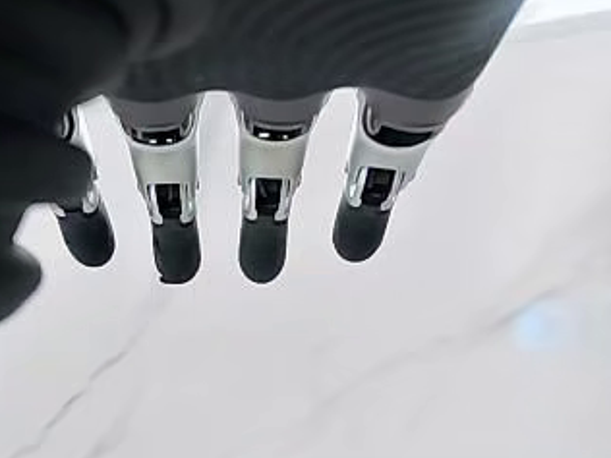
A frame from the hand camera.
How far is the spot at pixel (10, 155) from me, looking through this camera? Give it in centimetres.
about 5.0 cm
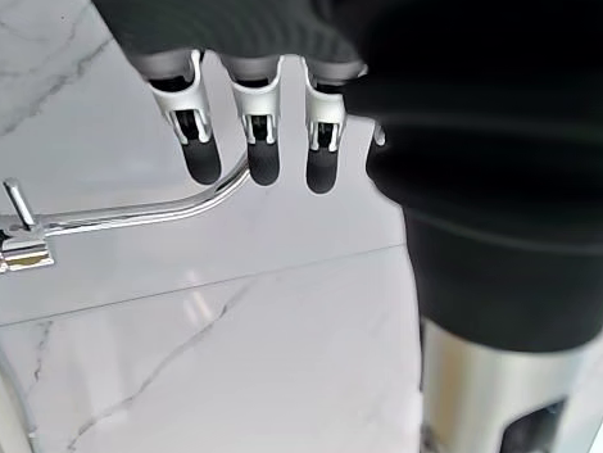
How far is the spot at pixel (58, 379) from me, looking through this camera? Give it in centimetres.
about 49.9 cm
